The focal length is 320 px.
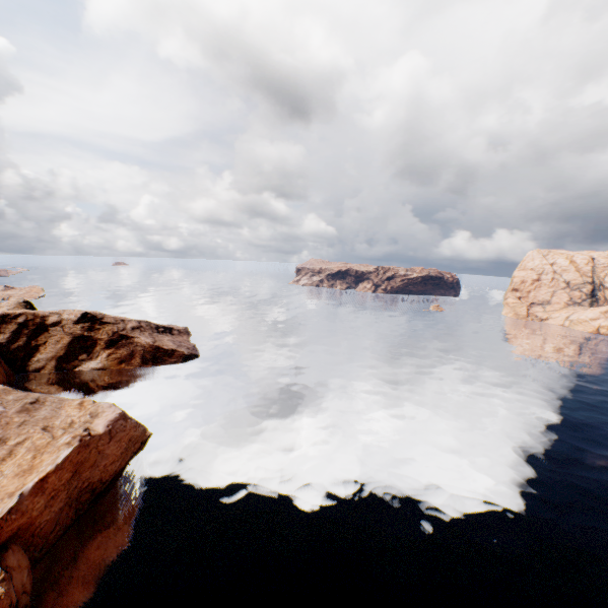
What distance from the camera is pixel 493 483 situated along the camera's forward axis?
1367 inches

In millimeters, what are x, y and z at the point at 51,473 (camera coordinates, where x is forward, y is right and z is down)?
(22998, -18279, 12234)

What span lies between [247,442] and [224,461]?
13.6 feet

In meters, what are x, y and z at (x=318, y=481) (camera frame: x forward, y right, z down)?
(33.23, 1.38, 18.14)

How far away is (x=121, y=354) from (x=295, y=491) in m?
43.8

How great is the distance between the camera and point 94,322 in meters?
59.5

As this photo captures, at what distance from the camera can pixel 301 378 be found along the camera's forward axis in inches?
2331

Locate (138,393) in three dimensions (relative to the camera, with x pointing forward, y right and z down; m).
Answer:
(49.54, -25.64, 13.80)

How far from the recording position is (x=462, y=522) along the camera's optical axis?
96.7ft

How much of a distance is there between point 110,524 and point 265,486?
13.4 metres

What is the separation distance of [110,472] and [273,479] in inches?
598

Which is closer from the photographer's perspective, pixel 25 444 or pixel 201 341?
pixel 25 444

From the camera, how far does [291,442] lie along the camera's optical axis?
3972 centimetres

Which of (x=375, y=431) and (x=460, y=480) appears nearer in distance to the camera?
(x=460, y=480)

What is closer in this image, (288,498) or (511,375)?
(288,498)

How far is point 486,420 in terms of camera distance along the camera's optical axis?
47995mm

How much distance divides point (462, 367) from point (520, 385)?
10.5m

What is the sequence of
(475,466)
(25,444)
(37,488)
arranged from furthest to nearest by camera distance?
1. (475,466)
2. (25,444)
3. (37,488)

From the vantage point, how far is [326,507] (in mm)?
30025

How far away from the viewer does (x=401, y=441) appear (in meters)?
41.4

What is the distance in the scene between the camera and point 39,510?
2203 centimetres

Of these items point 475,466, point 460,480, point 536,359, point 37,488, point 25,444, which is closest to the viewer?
point 37,488

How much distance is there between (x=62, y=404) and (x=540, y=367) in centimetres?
8625
